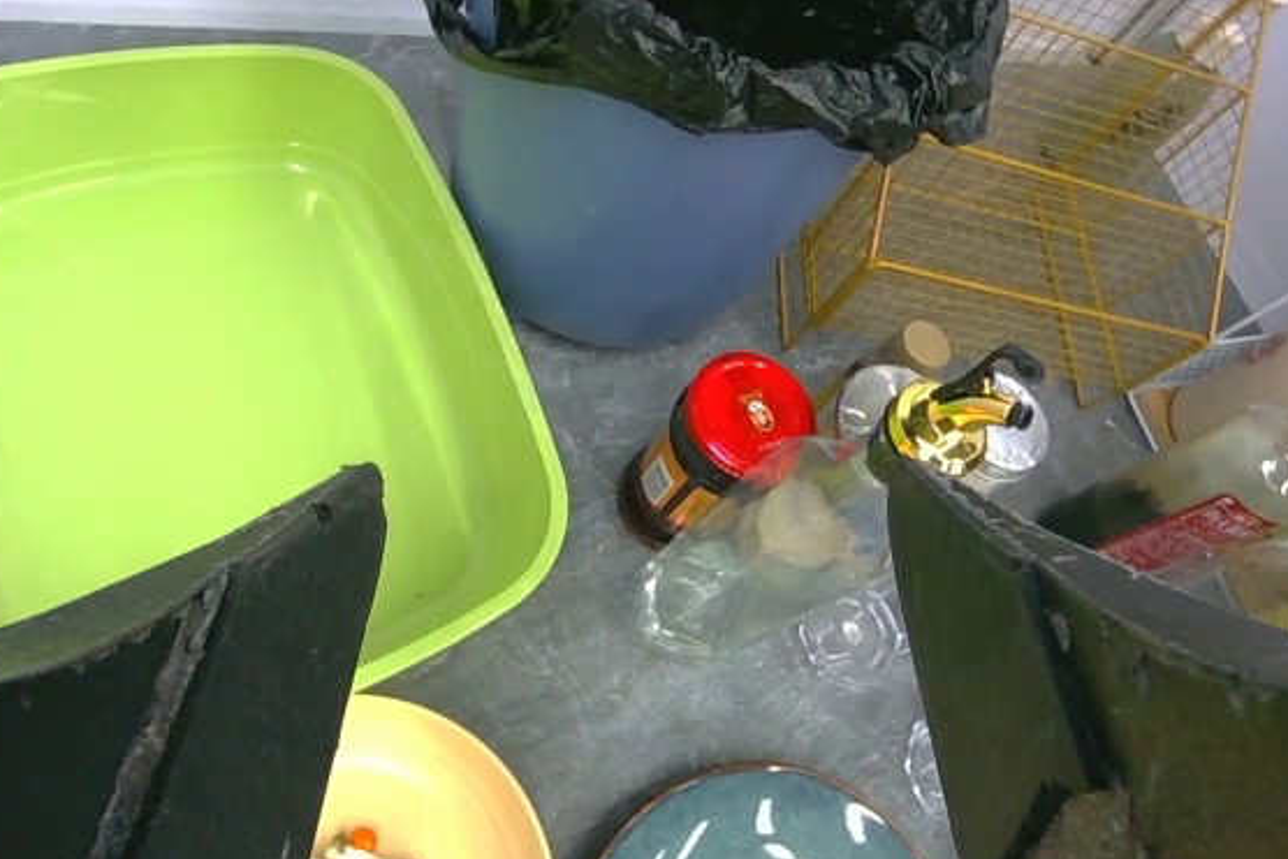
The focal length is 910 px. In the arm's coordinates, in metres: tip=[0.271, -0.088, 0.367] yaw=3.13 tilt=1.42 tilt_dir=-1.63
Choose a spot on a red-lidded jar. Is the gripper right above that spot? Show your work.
Red-lidded jar: at (742, 404)
Where the gripper would land: (439, 767)
Gap right in the picture ≈ 0.115 m
Gap up in the picture ≈ 0.150 m
Picture right, in the arm's axes = (cos(yaw), sin(yaw)) = (cos(3.13), sin(3.13)) = (-1.000, 0.012)
Picture up, in the arm's axes = (-sin(yaw), cos(yaw)) = (-0.012, -1.000)
Move = gap right * picture right + gap up * picture up = 0.115 * (-1.000, 0.012) + 0.150 * (-0.012, -1.000) = (-0.117, -0.149) m
Target = tip + move = (0.271, -0.088) + (-0.117, -0.149) = (0.154, -0.237) m
Length of the move = sqrt((-0.117)^2 + (-0.149)^2) = 0.189 m
Lined up (within 0.02 m)? 0.189 >= 0.02, so no
